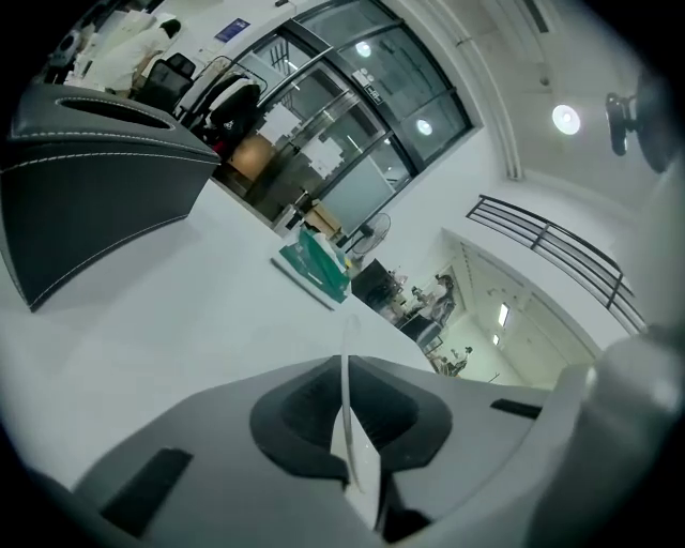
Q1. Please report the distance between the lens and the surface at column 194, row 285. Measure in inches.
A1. It's 5 inches away.

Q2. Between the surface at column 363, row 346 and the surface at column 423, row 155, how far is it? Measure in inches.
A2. Straight line: 144 inches.

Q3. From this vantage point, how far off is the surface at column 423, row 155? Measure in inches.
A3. Depth: 99 inches.

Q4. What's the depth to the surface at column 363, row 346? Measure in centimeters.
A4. Around 33 centimeters.

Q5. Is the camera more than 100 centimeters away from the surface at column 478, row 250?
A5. yes

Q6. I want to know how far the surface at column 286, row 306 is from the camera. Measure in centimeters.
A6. Approximately 23 centimeters.

